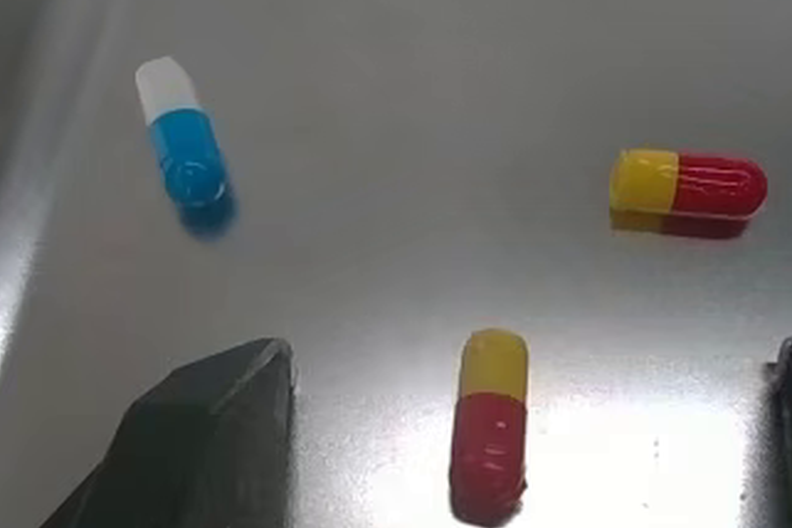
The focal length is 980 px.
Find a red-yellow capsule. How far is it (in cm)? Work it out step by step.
Pixel: (492, 386)
Opposite edges: (486, 524), (491, 329)
Size in pixels = √((491 − 486)² + (524 − 329)²) = 195 px
Real size ≈ 1.9 cm
Distance from the camera = focal length × real size / size in pixels = 980 × 1.9 / 195 = 9.5 cm
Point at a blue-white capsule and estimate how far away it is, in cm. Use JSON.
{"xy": [191, 164], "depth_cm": 11.0}
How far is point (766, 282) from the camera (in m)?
0.11
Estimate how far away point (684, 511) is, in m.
0.10
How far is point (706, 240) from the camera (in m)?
0.11
